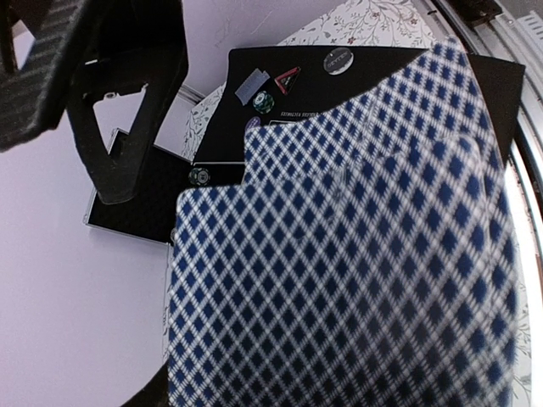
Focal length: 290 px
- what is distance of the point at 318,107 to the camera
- About 19.1in
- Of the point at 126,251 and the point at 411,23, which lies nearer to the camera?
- The point at 411,23
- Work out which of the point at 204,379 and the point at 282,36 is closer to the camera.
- The point at 204,379
